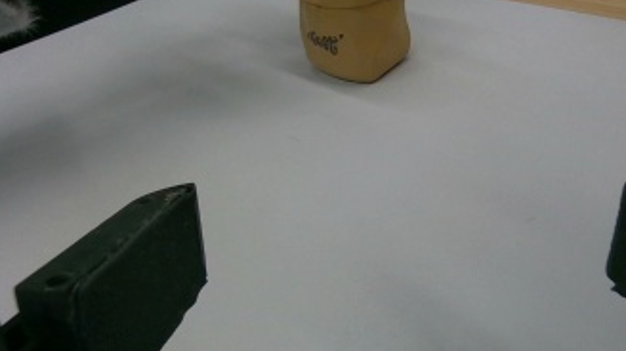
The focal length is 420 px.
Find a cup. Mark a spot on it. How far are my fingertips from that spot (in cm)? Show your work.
Where the fingertips would meet: pixel (400, 193), depth ~ 11.2 cm
Cup: pixel (354, 21), depth ~ 27.7 cm
Ahead = object depth - fingertip depth = 27.7 - 11.2 = 16.5 cm
Right of the fingertips ~ -1.8 cm
Down from the fingertips ~ -10.5 cm
Distance = sqrt(ahead**2 + right**2 + down**2) = sqrt(16.5**2 + (-1.8)**2 + (-10.5)**2) = 19.6 cm
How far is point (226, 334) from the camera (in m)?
0.17
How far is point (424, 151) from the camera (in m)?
0.24
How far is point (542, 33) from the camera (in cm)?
32.7
